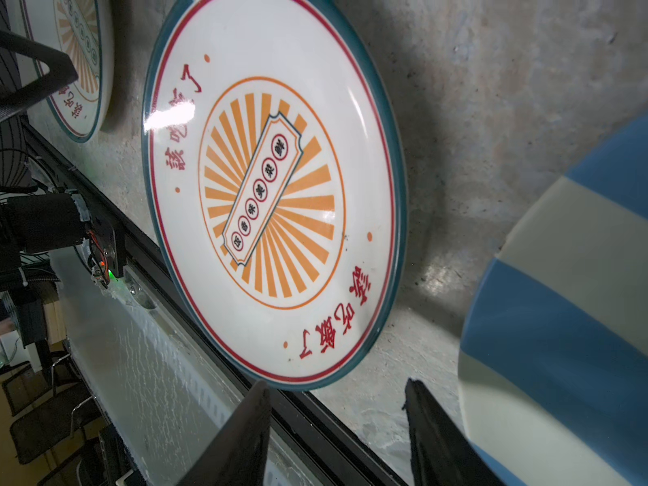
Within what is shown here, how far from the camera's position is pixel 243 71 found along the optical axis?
14.0cm

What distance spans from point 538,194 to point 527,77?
1.40 inches

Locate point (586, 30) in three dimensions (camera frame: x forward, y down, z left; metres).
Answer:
(0.076, -0.057, -0.076)

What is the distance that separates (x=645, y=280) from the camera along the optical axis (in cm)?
7.6

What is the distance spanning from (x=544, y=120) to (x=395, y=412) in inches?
5.46

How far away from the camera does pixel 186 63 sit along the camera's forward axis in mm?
159

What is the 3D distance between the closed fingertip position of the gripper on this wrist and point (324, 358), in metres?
0.052

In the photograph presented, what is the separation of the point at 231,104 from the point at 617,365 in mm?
194

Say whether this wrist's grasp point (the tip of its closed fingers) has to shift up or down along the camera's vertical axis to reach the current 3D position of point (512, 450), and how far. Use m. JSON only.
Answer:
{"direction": "down", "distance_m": 0.029}

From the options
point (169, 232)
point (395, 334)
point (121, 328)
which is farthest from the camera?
point (121, 328)

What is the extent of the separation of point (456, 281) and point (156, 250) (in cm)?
28.6

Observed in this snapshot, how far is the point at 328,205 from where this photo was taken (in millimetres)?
131

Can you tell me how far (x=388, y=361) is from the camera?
14.0 centimetres

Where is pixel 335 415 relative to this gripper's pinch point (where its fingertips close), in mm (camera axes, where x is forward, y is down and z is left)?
(77, 51, -3)

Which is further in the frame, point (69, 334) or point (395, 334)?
point (69, 334)

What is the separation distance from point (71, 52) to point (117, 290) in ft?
0.809

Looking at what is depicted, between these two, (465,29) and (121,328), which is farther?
(121,328)

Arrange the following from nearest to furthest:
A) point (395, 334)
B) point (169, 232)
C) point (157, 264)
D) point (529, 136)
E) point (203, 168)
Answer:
point (529, 136), point (395, 334), point (203, 168), point (169, 232), point (157, 264)

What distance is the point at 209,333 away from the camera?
0.205 metres

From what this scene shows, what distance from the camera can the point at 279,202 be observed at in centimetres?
15.1

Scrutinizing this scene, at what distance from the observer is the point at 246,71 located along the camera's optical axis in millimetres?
138

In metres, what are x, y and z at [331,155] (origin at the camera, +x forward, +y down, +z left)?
(0.122, -0.037, -0.004)

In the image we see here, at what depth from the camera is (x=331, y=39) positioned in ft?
0.326

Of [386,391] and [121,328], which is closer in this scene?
[386,391]

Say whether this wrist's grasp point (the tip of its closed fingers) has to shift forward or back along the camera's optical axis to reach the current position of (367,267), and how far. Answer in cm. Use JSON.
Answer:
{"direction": "forward", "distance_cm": 2.5}

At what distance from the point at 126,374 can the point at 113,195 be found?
0.278 metres

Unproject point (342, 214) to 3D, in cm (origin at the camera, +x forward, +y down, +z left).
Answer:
(12.7, -1.2, -0.9)
